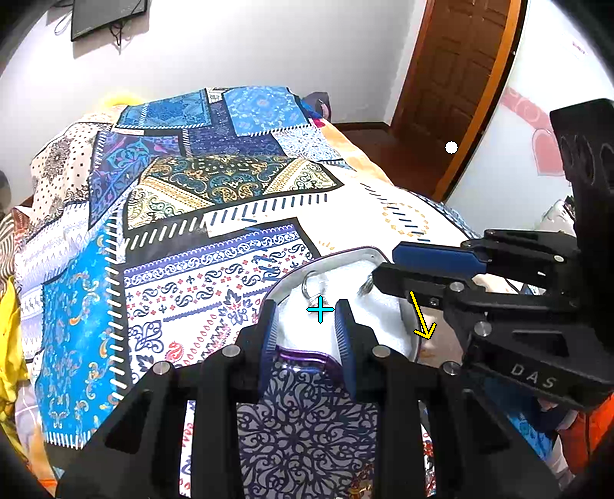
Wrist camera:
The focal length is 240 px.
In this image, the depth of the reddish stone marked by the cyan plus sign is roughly 15 cm.
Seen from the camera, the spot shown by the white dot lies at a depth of 140 cm.
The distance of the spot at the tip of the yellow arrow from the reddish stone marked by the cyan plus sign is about 9 cm.
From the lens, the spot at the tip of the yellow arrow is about 15 cm away.
